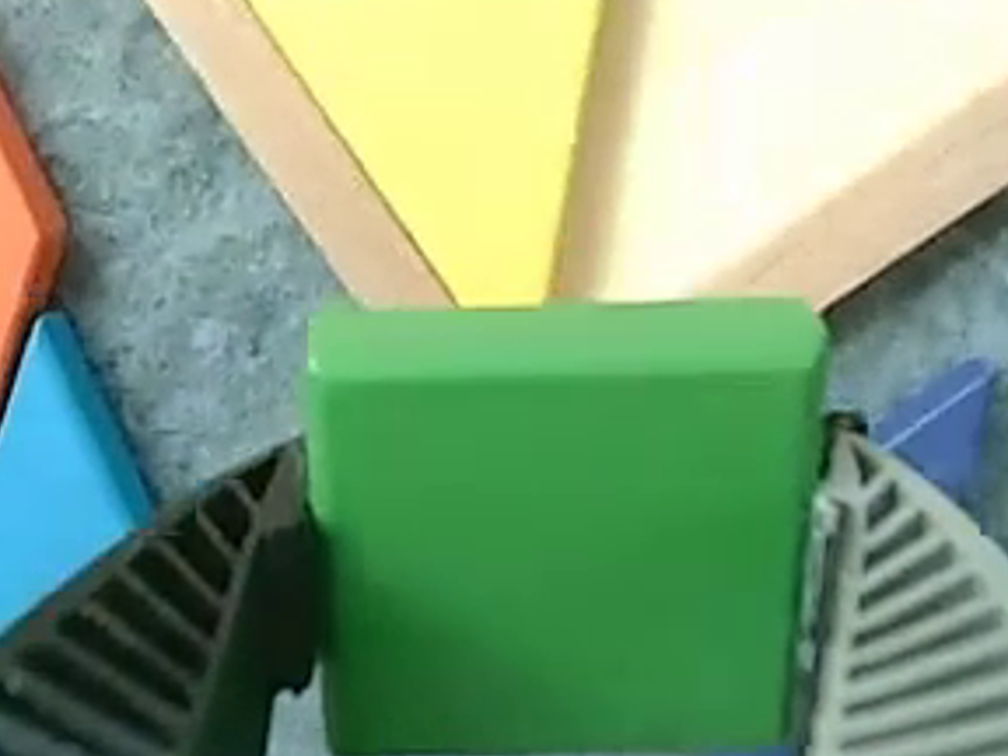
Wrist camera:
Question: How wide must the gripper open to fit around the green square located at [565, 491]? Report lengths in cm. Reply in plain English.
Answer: The physical width of the green square located at [565, 491] comes out to 3.5 cm.

